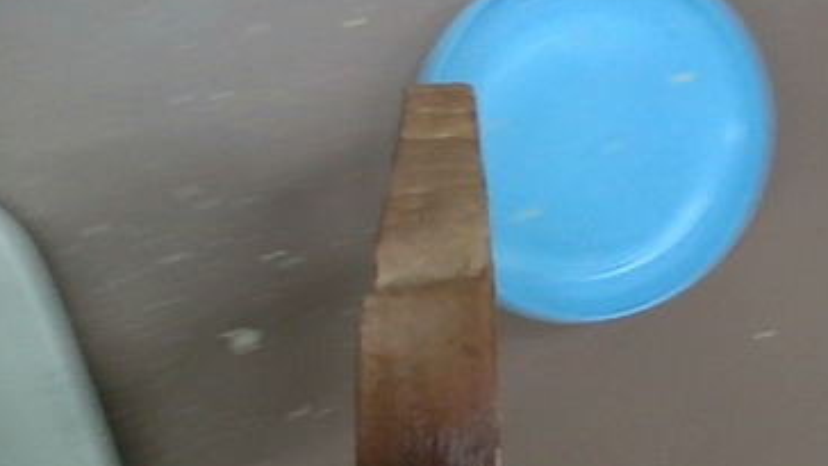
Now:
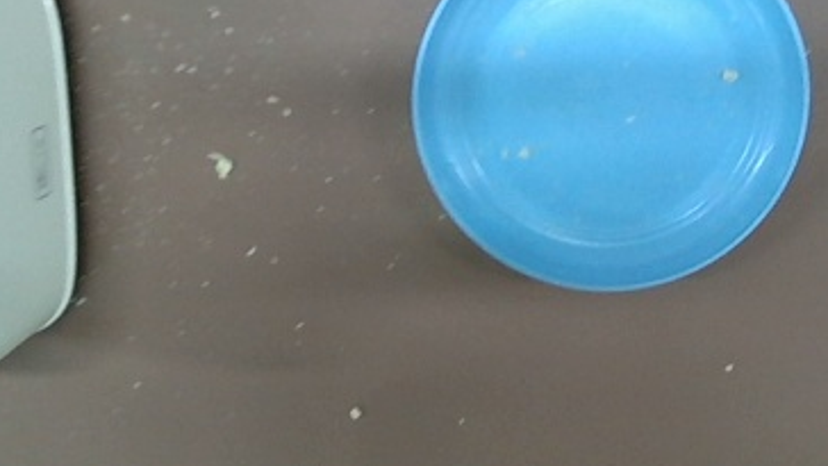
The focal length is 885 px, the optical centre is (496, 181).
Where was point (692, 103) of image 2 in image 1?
[659, 113]
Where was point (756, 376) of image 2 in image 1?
[790, 334]
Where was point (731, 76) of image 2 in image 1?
[686, 77]
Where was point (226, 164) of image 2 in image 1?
[245, 337]
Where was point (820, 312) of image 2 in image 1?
[821, 255]
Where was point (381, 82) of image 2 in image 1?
[374, 199]
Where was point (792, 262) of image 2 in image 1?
[784, 221]
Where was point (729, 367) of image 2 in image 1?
[765, 335]
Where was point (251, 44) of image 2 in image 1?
[235, 208]
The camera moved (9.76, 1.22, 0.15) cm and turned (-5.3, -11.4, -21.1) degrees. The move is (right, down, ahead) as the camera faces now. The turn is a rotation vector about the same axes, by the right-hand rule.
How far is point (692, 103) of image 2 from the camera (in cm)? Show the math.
Same point in image 1: (659, 113)
Lens distortion: small
With the camera's turn undone = (659, 113) rotated by (5.3, 11.4, 21.1) degrees = (879, 126)
Shift in x = 879 - 692 = 187 px
Pixels from centre = 879 - 496 = 383 px
Depth = (focal length * move right - pixels from centre * move ahead) / shift = (885 * 9.76 - 383 * 0.15) / 187 = (8637.6 - 57.45) / 187 = 8580.15 / 187 = 45.9 cm
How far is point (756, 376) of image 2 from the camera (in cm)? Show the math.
Same point in image 1: (790, 334)
Lens distortion: small
With the camera's turn undone = (790, 334) rotated by (5.3, 11.4, 21.1) degrees = (923, 396)
Shift in x = 923 - 756 = 167 px
Pixels from centre = 923 - 496 = 427 px
Depth = (focal length * move right - pixels from centre * move ahead) / shift = (885 * 9.76 - 427 * 0.15) / 167 = (8637.6 - 64.05) / 167 = 8573.55 / 167 = 51.3 cm
